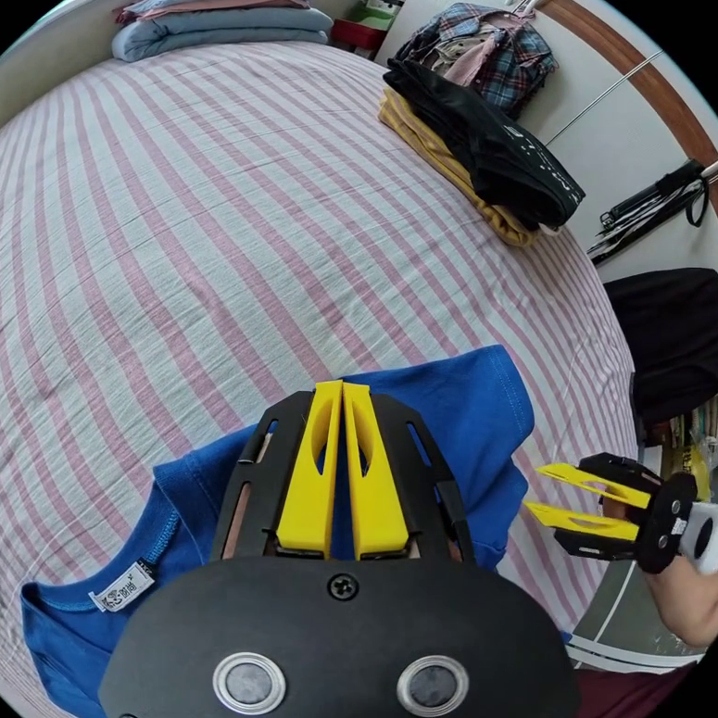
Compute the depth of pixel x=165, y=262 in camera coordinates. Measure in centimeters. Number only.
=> 17.2
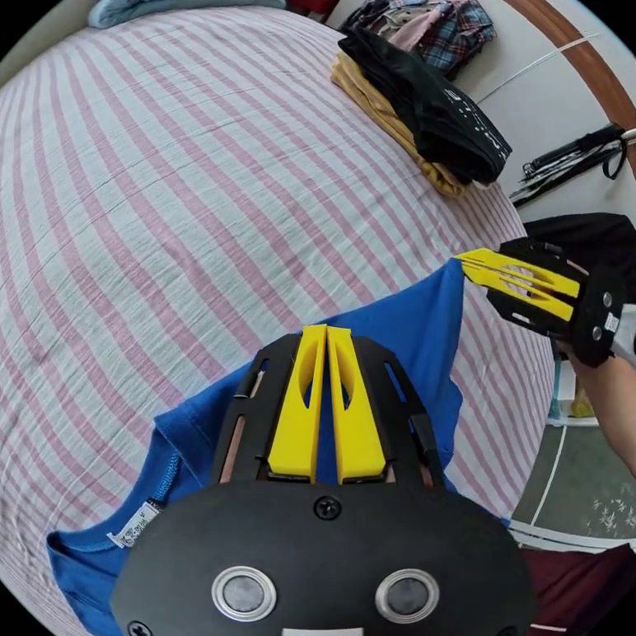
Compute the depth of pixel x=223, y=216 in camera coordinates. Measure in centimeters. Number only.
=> 19.2
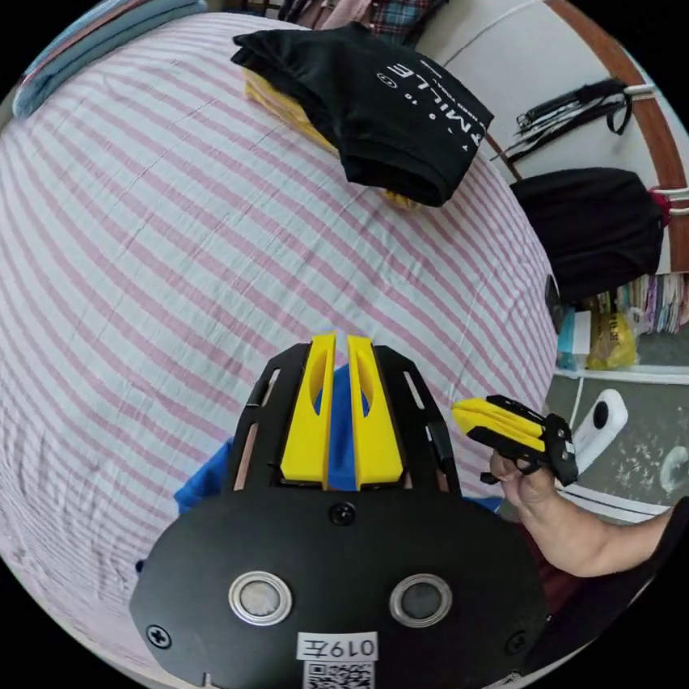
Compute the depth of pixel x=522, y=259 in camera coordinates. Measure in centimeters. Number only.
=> 43.5
